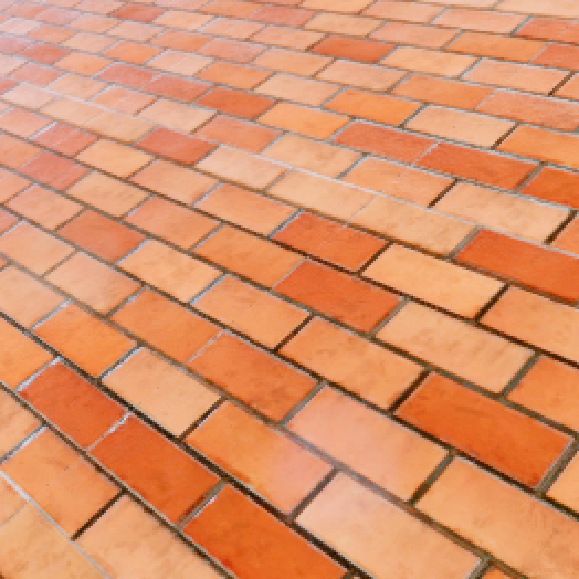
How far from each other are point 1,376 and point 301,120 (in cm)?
105

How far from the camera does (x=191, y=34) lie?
252 cm

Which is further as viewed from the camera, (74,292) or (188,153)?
(188,153)

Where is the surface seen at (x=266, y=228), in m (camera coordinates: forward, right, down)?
(1.62, -0.06, -0.13)

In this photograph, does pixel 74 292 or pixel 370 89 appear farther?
pixel 370 89

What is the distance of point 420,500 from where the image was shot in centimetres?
107

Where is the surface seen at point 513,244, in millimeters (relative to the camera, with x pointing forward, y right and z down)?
(1472, 423, -81)

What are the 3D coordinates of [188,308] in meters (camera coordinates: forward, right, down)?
(1.46, -0.21, 0.04)

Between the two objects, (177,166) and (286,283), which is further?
(177,166)

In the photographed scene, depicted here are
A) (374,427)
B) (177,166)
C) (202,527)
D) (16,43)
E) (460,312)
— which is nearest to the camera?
(202,527)

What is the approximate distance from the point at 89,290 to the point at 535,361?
0.91m

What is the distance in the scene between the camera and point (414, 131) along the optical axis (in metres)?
1.83

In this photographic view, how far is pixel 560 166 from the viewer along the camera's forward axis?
1637mm

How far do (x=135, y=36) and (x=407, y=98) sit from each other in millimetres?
1153

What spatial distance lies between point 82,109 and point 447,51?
1.09 meters

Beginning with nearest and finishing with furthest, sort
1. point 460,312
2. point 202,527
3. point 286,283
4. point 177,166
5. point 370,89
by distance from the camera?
point 202,527 → point 460,312 → point 286,283 → point 177,166 → point 370,89

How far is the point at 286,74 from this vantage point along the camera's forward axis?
2.17 meters

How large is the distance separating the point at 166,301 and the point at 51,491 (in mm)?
486

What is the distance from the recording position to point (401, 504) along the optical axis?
1068 mm

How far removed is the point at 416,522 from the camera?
104cm

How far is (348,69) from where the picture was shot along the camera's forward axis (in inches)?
83.8

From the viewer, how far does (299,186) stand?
68.1 inches

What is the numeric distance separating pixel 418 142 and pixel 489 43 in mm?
501
